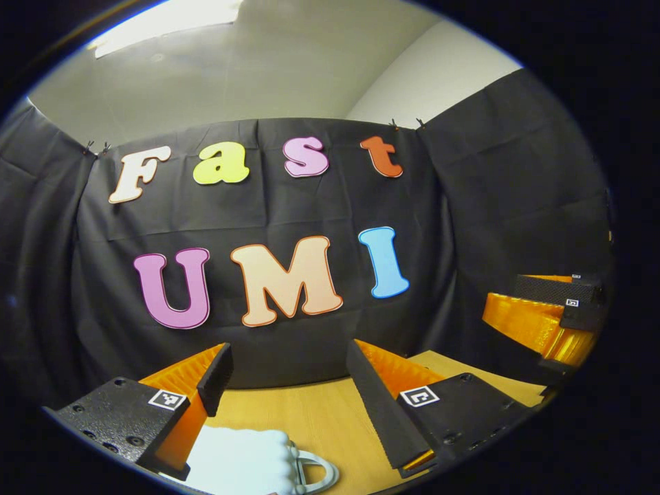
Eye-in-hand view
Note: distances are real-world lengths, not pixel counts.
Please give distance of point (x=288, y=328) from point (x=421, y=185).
approx. 987 millimeters

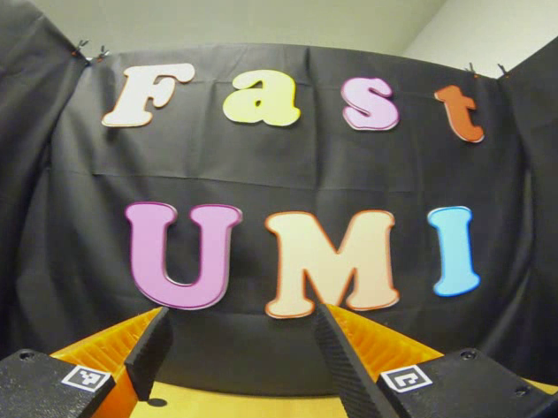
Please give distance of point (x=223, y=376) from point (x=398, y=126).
approx. 943 millimeters

